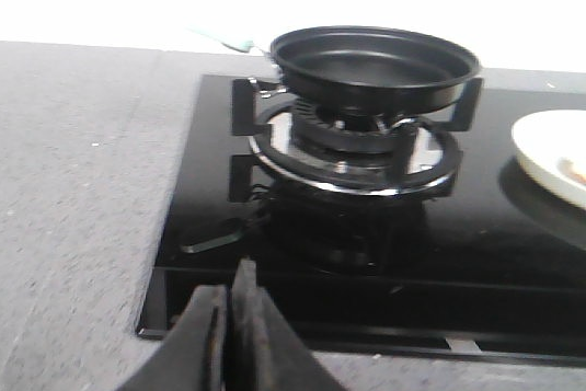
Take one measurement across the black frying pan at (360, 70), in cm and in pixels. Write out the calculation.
Actual span: about 13.8 cm
Edge pixels: (281, 67), (474, 75)
Span in the image = sqrt((474 - 281)^2 + (75 - 67)^2) = 193 px
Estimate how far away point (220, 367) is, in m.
0.095
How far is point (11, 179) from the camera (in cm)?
42.0
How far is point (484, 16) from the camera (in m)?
0.689
